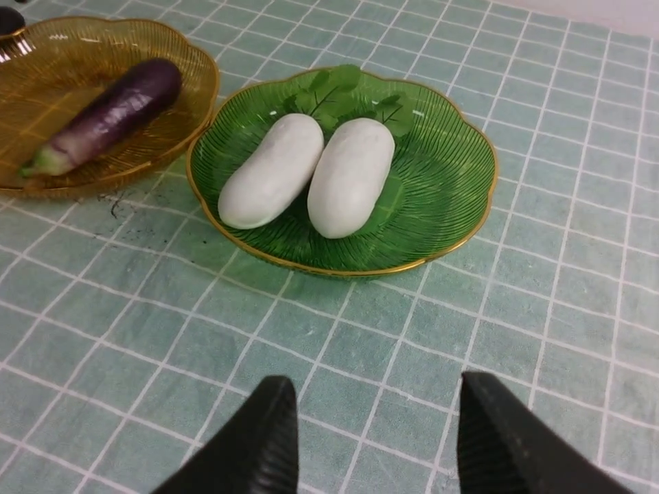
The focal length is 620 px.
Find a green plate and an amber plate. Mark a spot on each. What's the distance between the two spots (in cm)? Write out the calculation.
Green plate: at (436, 197), depth ≈ 54.3 cm
Amber plate: at (18, 83), depth ≈ 59.2 cm
Difference in the image plane ≈ 40.6 cm
Depth difference = 59.2 − 54.3 = 4.9 cm
Total distance = √(difference in the image plane² + depth difference²) = √(40.6² + 4.9²) = 40.9 cm
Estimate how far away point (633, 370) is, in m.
0.442
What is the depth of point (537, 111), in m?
0.639
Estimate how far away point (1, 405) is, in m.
0.399
